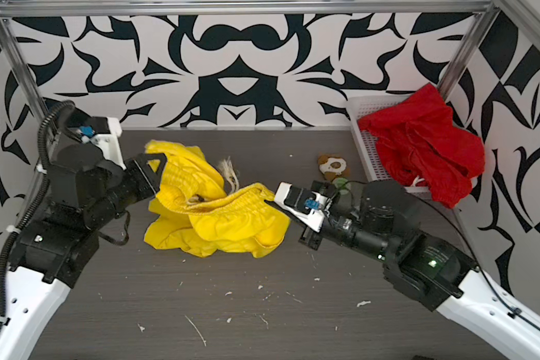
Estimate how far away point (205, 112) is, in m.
1.24
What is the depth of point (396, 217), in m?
0.49
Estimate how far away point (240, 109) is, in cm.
123.5
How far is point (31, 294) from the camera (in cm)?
44.0
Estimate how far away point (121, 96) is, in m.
1.19
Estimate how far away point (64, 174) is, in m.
0.47
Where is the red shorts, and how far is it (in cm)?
(418, 138), 107.2 cm
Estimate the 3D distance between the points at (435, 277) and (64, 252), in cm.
45.1
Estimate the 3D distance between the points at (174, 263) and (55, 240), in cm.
51.0
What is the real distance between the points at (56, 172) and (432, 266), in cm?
48.0
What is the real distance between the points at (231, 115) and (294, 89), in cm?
21.3
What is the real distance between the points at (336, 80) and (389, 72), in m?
0.15
